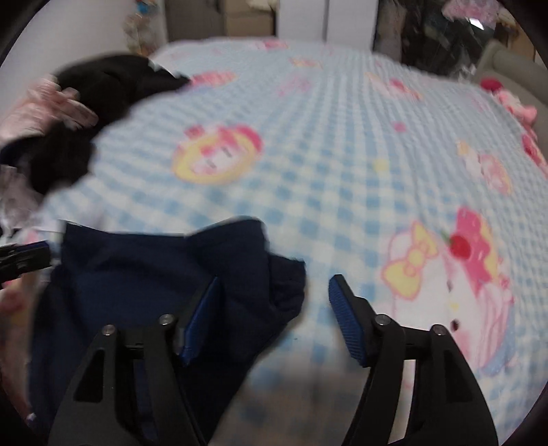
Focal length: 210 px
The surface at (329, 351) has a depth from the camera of 0.117m.
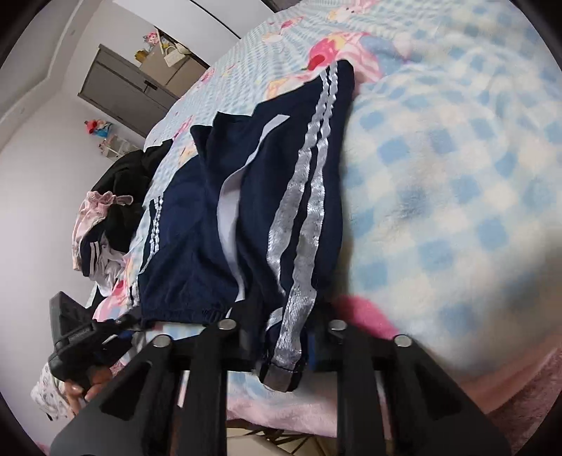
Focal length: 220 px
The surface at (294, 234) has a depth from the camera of 0.111m.
